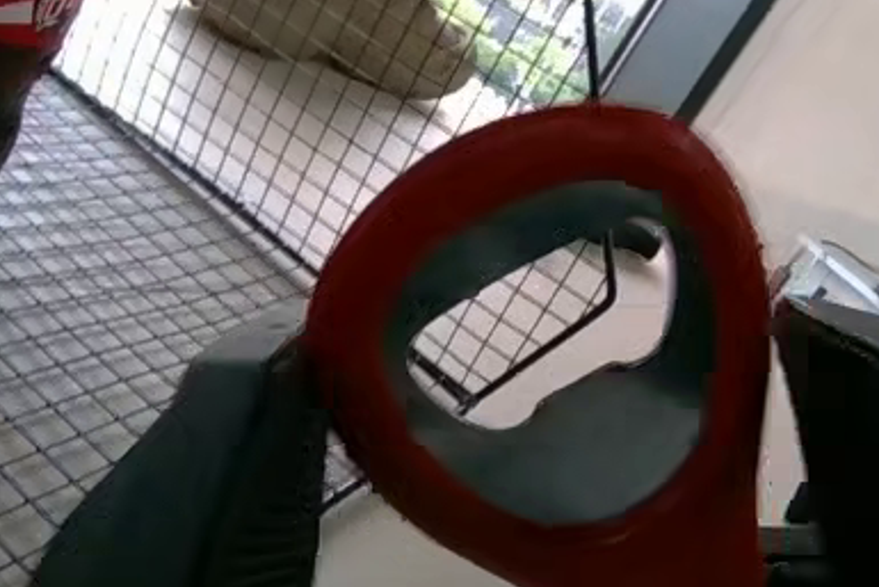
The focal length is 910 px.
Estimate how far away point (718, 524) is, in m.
0.090
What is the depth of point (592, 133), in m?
0.079
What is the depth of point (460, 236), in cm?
8.0
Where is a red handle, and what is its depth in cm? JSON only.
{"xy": [658, 581], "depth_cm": 9.2}
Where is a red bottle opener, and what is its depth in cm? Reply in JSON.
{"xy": [608, 503], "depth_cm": 9.0}
